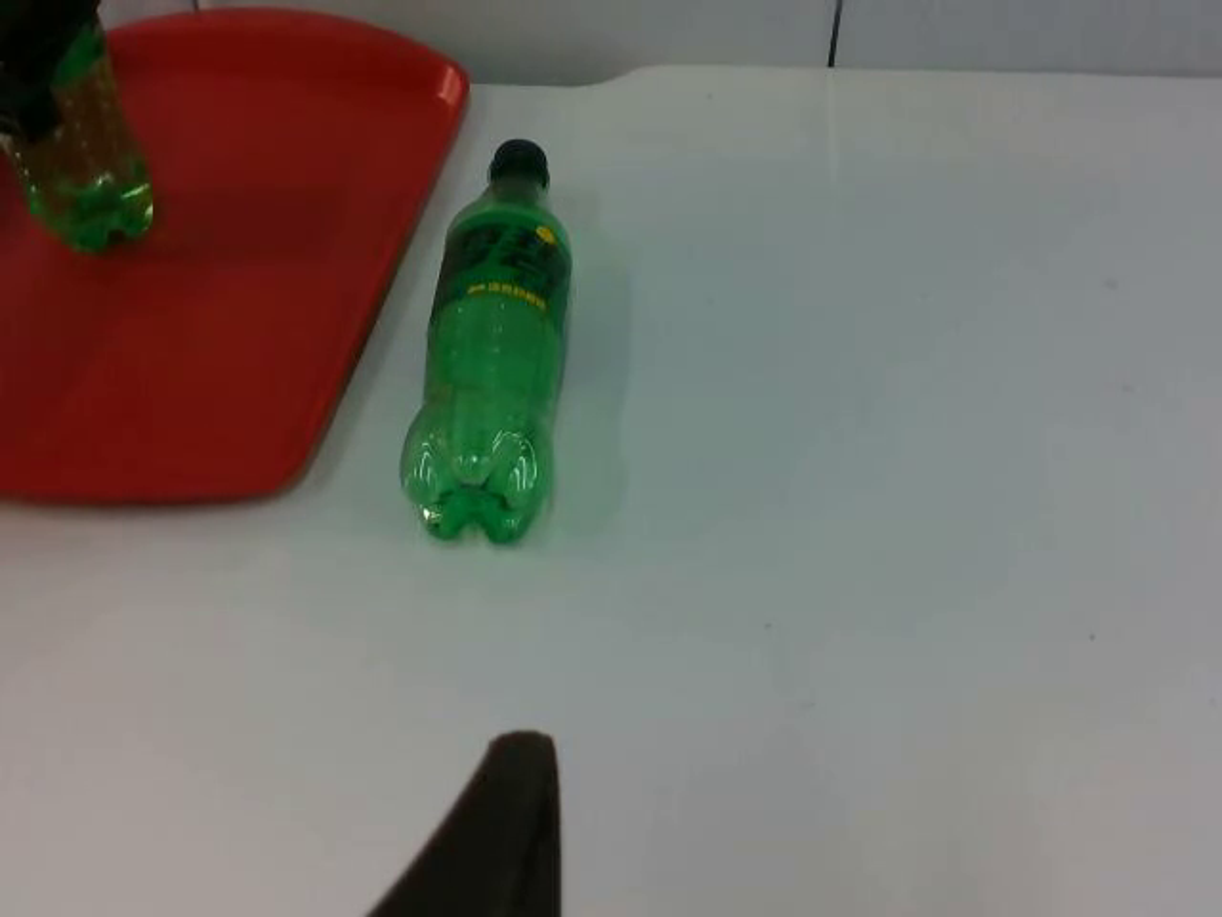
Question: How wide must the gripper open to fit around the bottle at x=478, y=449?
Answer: roughly 5.8 centimeters

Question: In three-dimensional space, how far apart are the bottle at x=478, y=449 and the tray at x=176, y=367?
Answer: roughly 18.4 centimeters

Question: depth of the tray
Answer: roughly 55.5 centimeters

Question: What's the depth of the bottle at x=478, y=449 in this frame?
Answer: roughly 46.2 centimeters

